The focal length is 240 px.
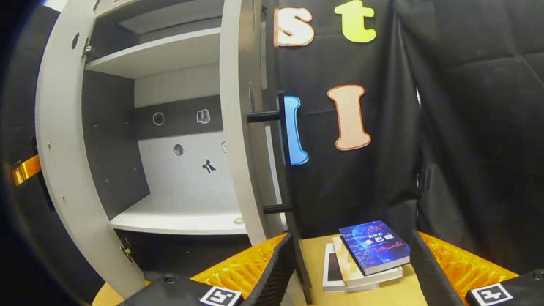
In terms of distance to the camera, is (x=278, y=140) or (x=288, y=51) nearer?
(x=278, y=140)

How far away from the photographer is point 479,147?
0.544 meters

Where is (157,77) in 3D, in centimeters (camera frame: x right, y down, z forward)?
(-38.8, -25.0, 65.3)

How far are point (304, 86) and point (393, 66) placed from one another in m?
0.419

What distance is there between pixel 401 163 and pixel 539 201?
2.112ft

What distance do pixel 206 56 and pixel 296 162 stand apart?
57.5 cm

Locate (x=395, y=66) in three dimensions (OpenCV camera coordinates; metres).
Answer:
(0.526, -0.439, 0.869)

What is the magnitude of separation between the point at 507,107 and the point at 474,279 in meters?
0.655

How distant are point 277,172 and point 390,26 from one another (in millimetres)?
974

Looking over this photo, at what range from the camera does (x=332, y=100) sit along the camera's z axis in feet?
3.044

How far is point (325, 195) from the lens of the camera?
3.282ft

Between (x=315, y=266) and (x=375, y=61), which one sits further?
(x=375, y=61)

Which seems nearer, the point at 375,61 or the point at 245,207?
the point at 245,207

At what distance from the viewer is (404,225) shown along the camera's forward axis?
3.134 ft

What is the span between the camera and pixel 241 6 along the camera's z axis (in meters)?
0.163

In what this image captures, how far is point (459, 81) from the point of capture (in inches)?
21.82

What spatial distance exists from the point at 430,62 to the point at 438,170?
53.1 centimetres

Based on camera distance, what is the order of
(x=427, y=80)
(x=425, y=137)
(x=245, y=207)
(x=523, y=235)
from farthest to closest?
(x=425, y=137) > (x=427, y=80) > (x=523, y=235) > (x=245, y=207)

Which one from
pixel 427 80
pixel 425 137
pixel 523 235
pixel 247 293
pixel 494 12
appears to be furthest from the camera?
pixel 425 137

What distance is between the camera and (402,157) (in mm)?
917

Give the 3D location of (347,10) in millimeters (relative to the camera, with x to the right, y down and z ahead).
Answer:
(287, -738, 851)

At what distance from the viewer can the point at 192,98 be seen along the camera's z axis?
672 mm

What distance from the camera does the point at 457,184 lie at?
0.689 metres
